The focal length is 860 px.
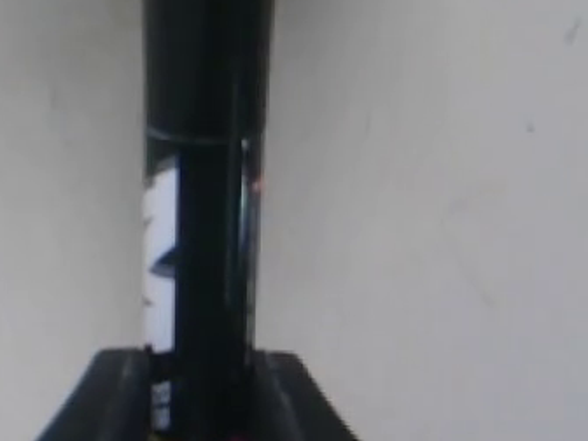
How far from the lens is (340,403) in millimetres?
167

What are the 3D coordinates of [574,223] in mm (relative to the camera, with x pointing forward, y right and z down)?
(157, 48, 0)

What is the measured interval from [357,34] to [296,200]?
3.0cm

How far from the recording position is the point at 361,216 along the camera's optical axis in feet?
0.497

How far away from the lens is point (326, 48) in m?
0.139

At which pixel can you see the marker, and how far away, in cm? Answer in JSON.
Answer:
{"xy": [207, 69], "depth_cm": 9.1}

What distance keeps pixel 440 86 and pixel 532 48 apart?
1.5 centimetres

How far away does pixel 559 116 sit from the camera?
14.8 centimetres

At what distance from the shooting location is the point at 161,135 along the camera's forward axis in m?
0.095

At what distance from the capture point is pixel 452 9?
0.139m

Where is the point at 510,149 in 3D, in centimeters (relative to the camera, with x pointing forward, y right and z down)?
(15.0, 3.6, -1.2)

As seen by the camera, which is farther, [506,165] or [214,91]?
[506,165]

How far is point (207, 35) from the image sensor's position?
0.293ft

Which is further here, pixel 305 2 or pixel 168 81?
pixel 305 2

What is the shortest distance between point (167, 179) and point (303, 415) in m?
0.031

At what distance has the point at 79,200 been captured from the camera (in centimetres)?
14.4

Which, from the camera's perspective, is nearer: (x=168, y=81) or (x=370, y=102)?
(x=168, y=81)
